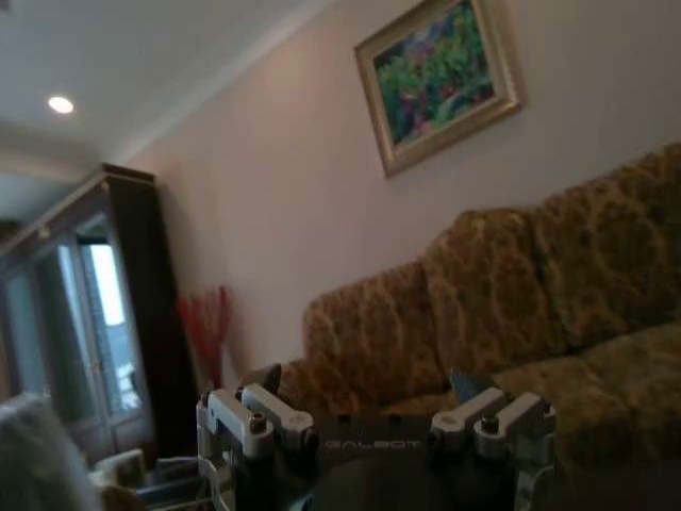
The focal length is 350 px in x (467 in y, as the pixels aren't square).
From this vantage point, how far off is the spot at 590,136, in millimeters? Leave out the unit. 1719
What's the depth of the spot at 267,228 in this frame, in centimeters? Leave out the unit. 241.8
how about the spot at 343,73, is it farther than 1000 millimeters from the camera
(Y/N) Y
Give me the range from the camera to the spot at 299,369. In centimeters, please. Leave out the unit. 154.4
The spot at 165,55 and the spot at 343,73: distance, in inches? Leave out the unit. 50.3
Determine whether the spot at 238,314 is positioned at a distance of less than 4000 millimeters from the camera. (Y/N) Y
